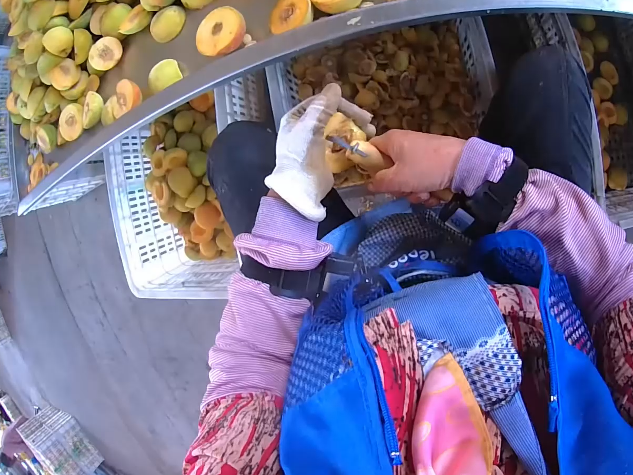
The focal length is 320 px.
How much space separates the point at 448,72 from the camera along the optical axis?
0.49 metres

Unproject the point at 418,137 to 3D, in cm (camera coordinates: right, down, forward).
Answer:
(9.0, -9.0, 27.0)

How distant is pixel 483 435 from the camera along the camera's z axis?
0.438 feet

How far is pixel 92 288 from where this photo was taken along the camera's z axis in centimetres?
116.5

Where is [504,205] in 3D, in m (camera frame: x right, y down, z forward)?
(0.159, -0.027, 0.241)

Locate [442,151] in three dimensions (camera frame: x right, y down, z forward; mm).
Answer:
(107, -74, 255)

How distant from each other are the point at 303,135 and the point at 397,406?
235 mm

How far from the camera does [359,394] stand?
16.6 centimetres

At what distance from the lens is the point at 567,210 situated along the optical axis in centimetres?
20.7

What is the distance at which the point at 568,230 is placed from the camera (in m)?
0.20

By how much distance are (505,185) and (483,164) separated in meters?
0.03

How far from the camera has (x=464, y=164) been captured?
0.25m

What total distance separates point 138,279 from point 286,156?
59.6 cm

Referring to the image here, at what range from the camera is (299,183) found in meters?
0.30

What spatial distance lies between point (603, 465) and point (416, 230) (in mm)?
298

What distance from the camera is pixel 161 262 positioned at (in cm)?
79.3

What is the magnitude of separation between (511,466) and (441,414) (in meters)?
0.05
